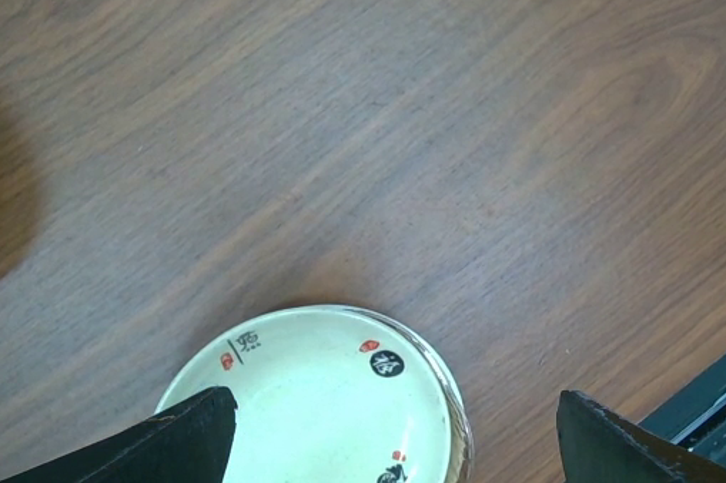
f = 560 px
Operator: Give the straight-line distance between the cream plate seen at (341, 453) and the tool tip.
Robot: 16.2 cm
